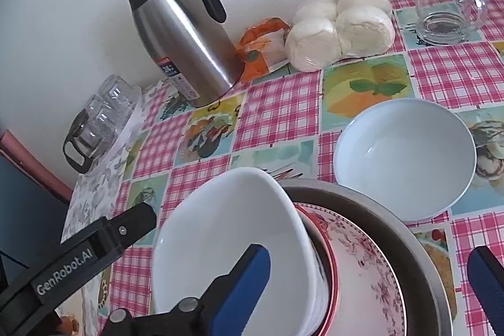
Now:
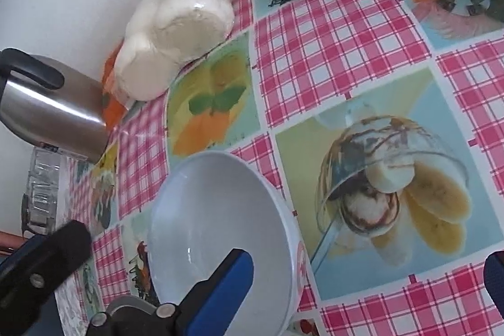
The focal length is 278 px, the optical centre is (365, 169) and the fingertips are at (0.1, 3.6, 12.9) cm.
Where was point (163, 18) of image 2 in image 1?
[358, 17]
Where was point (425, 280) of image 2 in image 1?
out of view
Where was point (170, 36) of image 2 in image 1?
[354, 32]
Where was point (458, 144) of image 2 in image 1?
out of view
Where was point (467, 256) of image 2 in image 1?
out of view
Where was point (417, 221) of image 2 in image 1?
out of view
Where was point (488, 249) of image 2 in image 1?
out of view
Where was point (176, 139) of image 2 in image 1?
[333, 103]
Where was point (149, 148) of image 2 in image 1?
[297, 104]
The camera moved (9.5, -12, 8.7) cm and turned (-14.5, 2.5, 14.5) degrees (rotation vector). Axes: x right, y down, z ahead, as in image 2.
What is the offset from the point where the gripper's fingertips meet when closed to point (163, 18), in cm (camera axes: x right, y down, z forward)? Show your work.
In image 1: (358, 17)
Lens distortion: too large to triangulate
Depth by eye ≈ 17.0 cm
Right of the camera ≈ -18.0 cm
Down from the camera ≈ -13.4 cm
Offset = (right, down, depth) − fingertips = (-18.0, -13.4, 17.0) − (0.1, 3.6, 12.9) = (-18.1, -17.0, 4.1) cm
Between the fingers? no
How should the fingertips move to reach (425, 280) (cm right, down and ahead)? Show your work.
In image 1: out of view, so can't triangulate
Depth by eye ≈ 14.3 cm
Right of the camera ≈ 3.3 cm
Down from the camera ≈ 6.1 cm
Offset = (right, down, depth) − fingertips = (3.3, 6.1, 14.3) − (0.1, 3.6, 12.9) = (3.2, 2.5, 1.4) cm
Between the fingers? no
